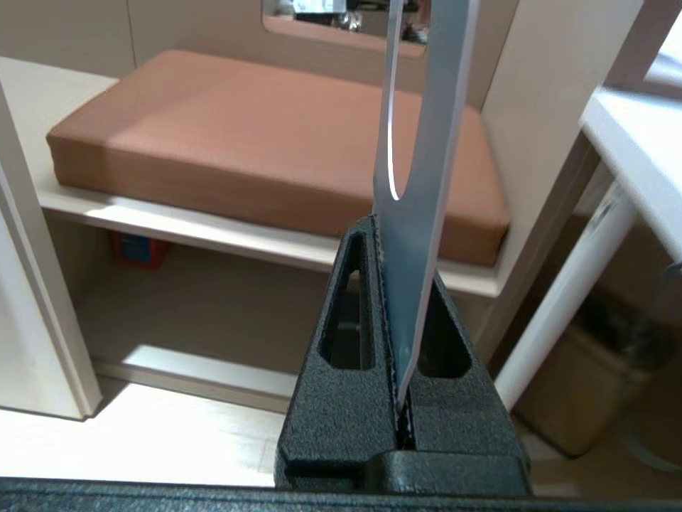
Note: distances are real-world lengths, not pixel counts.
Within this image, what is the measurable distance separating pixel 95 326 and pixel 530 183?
87.0 cm

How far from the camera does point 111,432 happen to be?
0.850 metres

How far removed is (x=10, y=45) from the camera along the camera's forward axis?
1031 mm

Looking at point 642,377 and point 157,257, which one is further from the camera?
point 157,257

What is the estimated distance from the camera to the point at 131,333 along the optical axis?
94.8cm

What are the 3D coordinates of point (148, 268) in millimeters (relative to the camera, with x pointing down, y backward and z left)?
(30, -1079, 459)

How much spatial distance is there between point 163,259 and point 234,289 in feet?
0.638

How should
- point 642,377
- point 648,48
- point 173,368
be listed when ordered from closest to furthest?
point 648,48 < point 642,377 < point 173,368

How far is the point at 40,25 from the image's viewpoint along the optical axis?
0.997 m

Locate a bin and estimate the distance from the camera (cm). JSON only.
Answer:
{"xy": [589, 377], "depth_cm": 84.5}

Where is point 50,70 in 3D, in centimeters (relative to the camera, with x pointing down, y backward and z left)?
(-42.1, -102.0, 66.0)

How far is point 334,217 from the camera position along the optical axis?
0.680 m

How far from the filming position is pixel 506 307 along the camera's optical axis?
0.668 metres

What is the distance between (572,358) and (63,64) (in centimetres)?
126.3

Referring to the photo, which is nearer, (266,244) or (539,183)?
(539,183)

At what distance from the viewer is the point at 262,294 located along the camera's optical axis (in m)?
1.076

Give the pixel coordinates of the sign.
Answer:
[428,143]

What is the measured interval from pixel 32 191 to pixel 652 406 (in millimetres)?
1322

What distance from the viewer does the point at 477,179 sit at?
715mm
